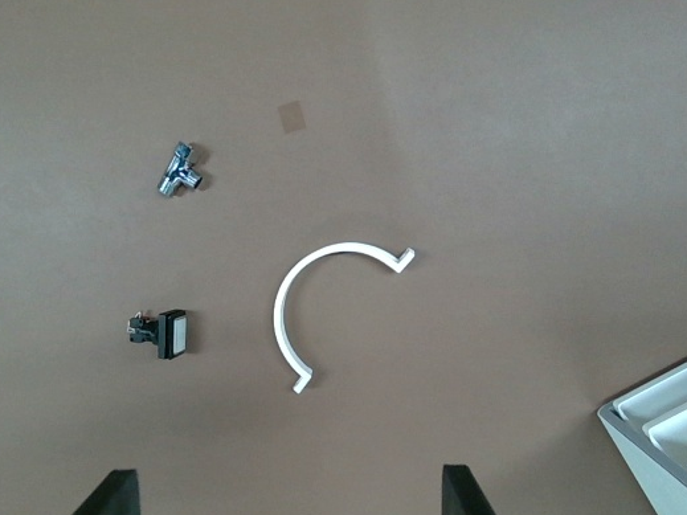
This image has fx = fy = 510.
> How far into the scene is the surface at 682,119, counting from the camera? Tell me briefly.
It's 0.541 m away.
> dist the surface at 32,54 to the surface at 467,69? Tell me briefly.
Estimated: 0.468 m.
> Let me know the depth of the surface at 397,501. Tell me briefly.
Looks like 0.581 m.
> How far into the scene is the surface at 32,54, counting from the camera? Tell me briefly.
It's about 0.554 m away.
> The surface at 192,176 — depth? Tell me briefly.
Looks like 0.549 m.
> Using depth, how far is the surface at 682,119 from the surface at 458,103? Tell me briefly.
About 0.228 m, straight-line.
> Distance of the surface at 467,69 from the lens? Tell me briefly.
0.544 m from the camera.
